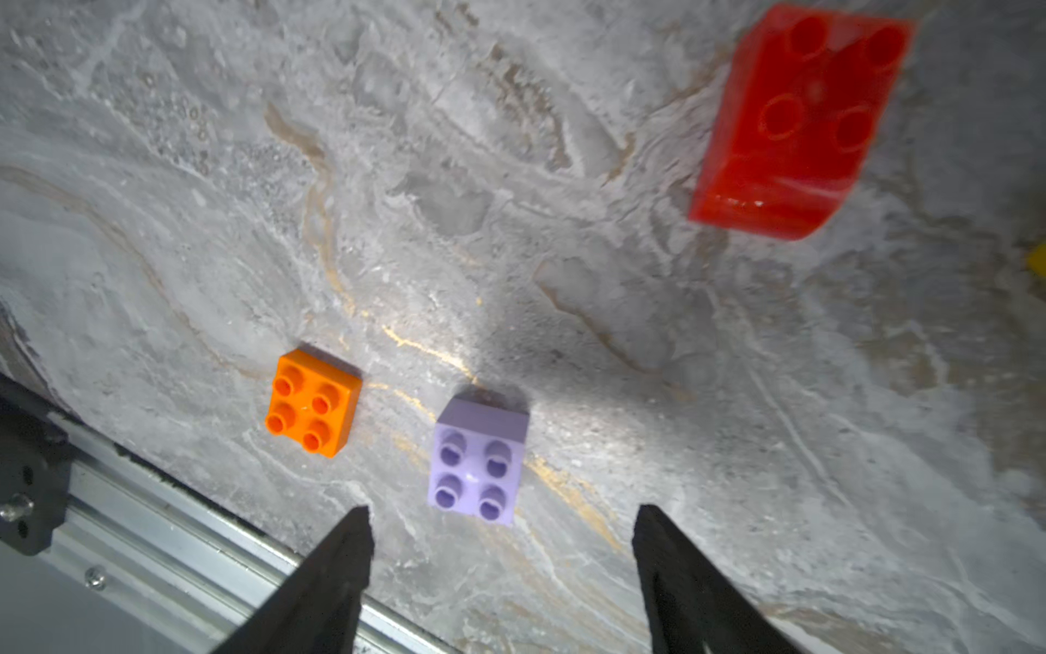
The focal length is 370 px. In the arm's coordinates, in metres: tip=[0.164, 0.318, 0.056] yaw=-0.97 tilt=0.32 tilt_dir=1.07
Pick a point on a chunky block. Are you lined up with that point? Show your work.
Chunky block: pixel (314, 400)
Spot straight below the gripper: (523, 461)
Offset right in the picture ≈ -0.083 m
Offset up in the picture ≈ 0.012 m
Picture right, in the arm's axes = (cos(yaw), sin(yaw)) = (cos(-0.97), sin(-0.97)) = (0.565, -0.825)
Picture up, in the arm's axes = (-sin(yaw), cos(yaw)) = (0.825, 0.565)
Move = offset right * picture right + offset up * picture up = -0.083 * (0.565, -0.825) + 0.012 * (0.825, 0.565) = (-0.037, 0.075) m
New position = tip + move = (0.164, 0.318) + (-0.037, 0.075) = (0.127, 0.393) m
Distance to move = sqrt((-0.037)^2 + 0.075^2) = 0.084 m
Lined up (within 0.02 m)? 0.084 >= 0.02, so no
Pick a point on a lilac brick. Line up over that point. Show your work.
Lilac brick: pixel (481, 434)
Spot straight below the gripper: (523, 461)
Offset right in the picture ≈ -0.015 m
Offset up in the picture ≈ 0.008 m
Picture right, in the arm's axes = (cos(yaw), sin(yaw)) = (cos(-0.97), sin(-0.97)) = (0.565, -0.825)
Picture up, in the arm's axes = (-sin(yaw), cos(yaw)) = (0.825, 0.565)
Move = offset right * picture right + offset up * picture up = -0.015 * (0.565, -0.825) + 0.008 * (0.825, 0.565) = (-0.002, 0.017) m
New position = tip + move = (0.164, 0.318) + (-0.002, 0.017) = (0.162, 0.335) m
Distance to move = sqrt((-0.002)^2 + 0.017^2) = 0.017 m
Lined up before the move (within 0.02 m)? 0.017 < 0.02, so yes
